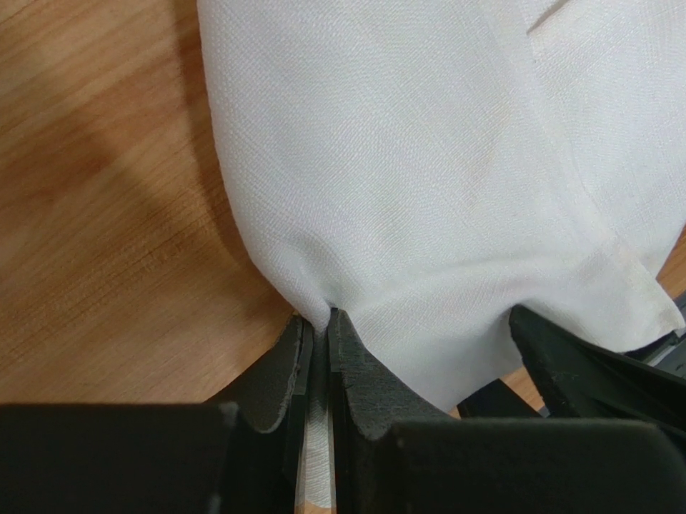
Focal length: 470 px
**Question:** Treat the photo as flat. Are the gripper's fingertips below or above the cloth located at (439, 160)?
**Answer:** In the photo, the gripper's fingertips are below the cloth located at (439, 160).

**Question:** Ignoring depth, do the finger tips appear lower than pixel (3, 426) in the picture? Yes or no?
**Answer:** No.

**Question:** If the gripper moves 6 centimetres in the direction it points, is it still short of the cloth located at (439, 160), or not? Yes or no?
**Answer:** No.

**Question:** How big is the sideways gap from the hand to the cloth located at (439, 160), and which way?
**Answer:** 4 centimetres right to line up with the cloth located at (439, 160).

